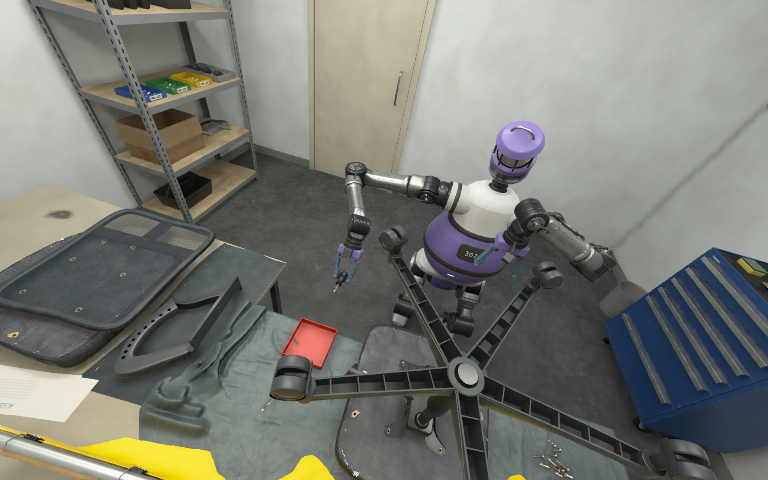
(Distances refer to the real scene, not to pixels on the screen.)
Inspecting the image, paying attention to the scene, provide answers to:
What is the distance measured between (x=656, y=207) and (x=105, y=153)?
4426mm

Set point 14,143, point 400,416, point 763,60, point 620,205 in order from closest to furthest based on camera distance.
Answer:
point 400,416
point 14,143
point 763,60
point 620,205

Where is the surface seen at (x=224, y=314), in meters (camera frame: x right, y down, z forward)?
(-0.579, 0.271, 0.994)

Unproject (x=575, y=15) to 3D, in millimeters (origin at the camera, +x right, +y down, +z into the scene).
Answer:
(1299, -1522, 1857)

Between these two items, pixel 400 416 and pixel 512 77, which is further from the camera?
pixel 512 77

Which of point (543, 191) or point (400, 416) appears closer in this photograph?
point (400, 416)

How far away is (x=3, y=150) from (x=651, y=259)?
4452 millimetres

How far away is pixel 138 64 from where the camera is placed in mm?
1881

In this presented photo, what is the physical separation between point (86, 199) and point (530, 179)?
3130 mm

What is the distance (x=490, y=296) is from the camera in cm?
225.0

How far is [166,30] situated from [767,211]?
4201 millimetres

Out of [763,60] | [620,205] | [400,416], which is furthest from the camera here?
[620,205]

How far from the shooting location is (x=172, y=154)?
6.270 feet

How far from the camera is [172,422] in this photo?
727mm

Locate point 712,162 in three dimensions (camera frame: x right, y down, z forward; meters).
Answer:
(2.560, -0.604, 2.134)

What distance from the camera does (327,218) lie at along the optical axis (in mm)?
2600

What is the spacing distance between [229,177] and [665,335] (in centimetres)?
349.8

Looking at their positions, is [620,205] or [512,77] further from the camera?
[620,205]

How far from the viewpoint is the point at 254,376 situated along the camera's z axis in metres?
0.865

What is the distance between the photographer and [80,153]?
172.1 centimetres

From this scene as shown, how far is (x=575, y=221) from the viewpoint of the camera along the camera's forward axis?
2780 millimetres

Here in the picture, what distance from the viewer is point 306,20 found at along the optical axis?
7.474 feet

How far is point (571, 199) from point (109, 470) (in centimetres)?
323.8
